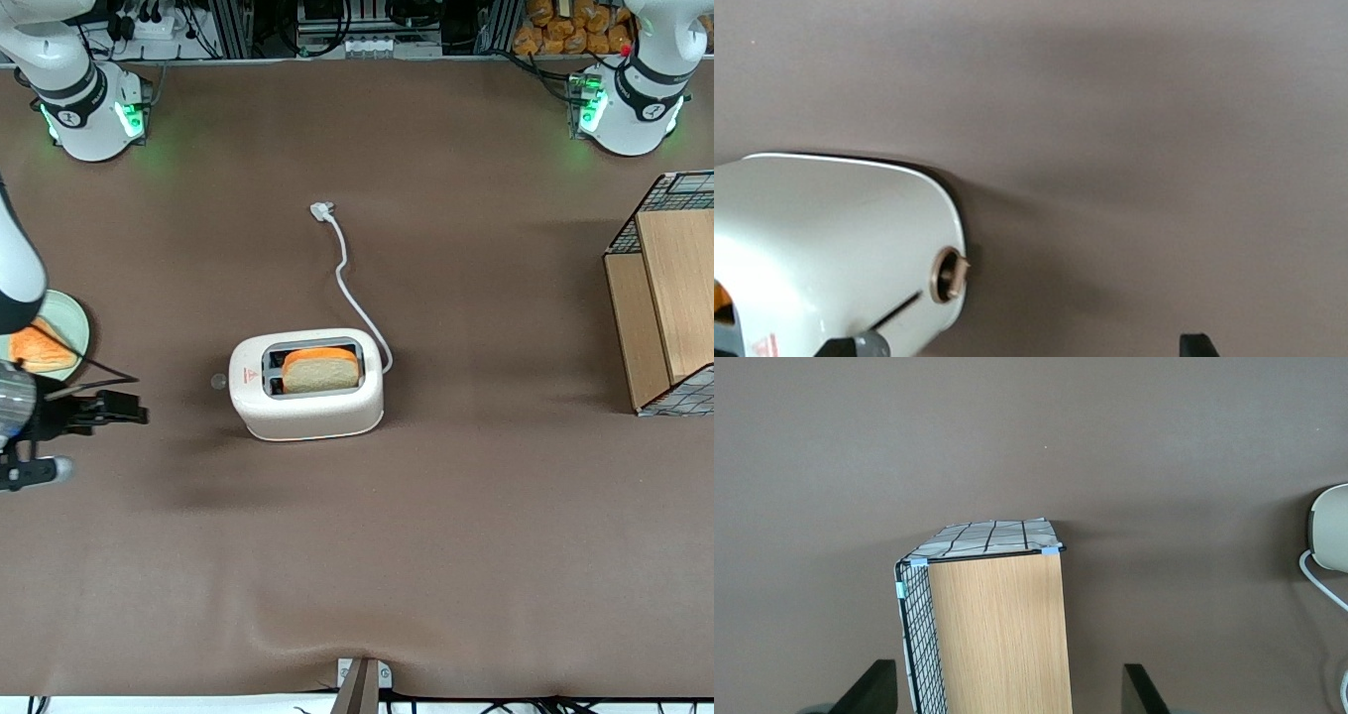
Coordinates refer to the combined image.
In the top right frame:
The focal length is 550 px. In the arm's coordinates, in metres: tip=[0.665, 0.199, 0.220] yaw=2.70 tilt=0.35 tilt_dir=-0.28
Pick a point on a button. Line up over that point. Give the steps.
Button: at (873, 353)
Where the gripper would land: (1160, 166)
Offset right in the image ≈ -0.124 m
Offset up in the image ≈ -0.076 m
Image right, in the arm's axes = (cos(yaw), sin(yaw)) = (cos(2.70), sin(2.70)) = (-0.904, 0.427)
Image up, in the arm's axes = (-sin(yaw), cos(yaw)) = (-0.427, -0.904)
Move = offset right * image right + offset up * image up = -0.124 * (-0.904, 0.427) + (-0.076) * (-0.427, -0.904) = (0.145, 0.016) m
Goal = tip + move = (0.665, 0.199) + (0.145, 0.016) = (0.810, 0.215) m
Length of the move = sqrt(0.145^2 + 0.016^2) = 0.146 m
Lined up to begin with (within 0.02 m)? 0.146 >= 0.02, so no
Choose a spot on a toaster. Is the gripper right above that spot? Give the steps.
Toaster: at (814, 229)
Where the gripper would land: (1160, 166)
Offset right in the image ≈ -0.170 m
Offset up in the image ≈ -0.019 m
Image right, in the arm's axes = (cos(yaw), sin(yaw)) = (cos(2.70), sin(2.70)) = (-0.904, 0.427)
Image up, in the arm's axes = (-sin(yaw), cos(yaw)) = (-0.427, -0.904)
Move = offset right * image right + offset up * image up = -0.170 * (-0.904, 0.427) + (-0.019) * (-0.427, -0.904) = (0.162, -0.055) m
Goal = tip + move = (0.665, 0.199) + (0.162, -0.055) = (0.827, 0.144) m
Length of the move = sqrt(0.162^2 + (-0.055)^2) = 0.171 m
Lined up (within 0.02 m)? 0.171 >= 0.02, so no
